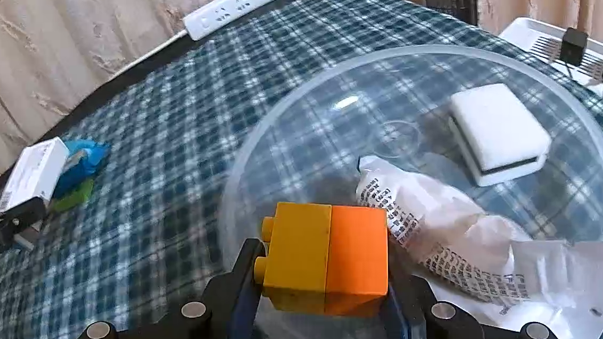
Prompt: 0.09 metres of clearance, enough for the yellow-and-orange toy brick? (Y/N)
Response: Y.

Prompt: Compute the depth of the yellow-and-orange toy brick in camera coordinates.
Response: 0.097 metres.

